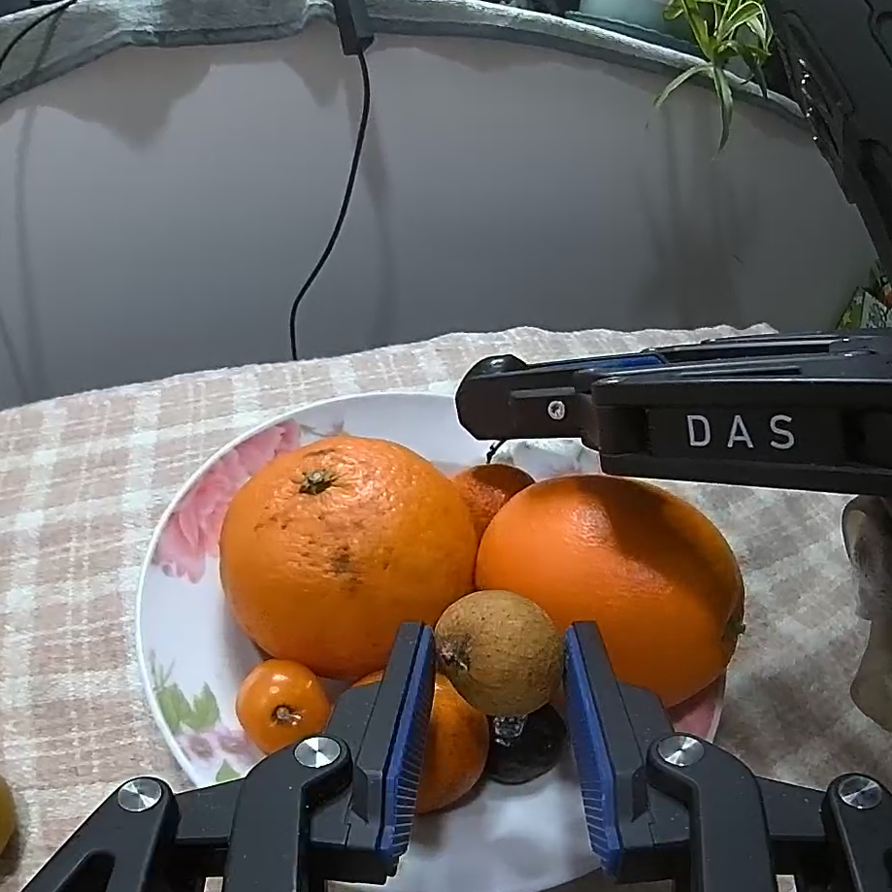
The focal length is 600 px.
(1) Would you mind estimating how wide the small brown fruit at (497, 644) is?
(A) 1.1 cm
(B) 0.3 cm
(C) 0.5 cm
(D) 2.3 cm
Solution: (D) 2.3 cm
(2) distance camera the small brown fruit at (497, 644)
(A) 3.3 cm
(B) 1.8 cm
(C) 11.3 cm
(D) 6.1 cm
Solution: (C) 11.3 cm
(3) If I'm looking through this camera, how far away is the flowered plate?
(A) 55.8 cm
(B) 12.8 cm
(C) 26.7 cm
Solution: (B) 12.8 cm
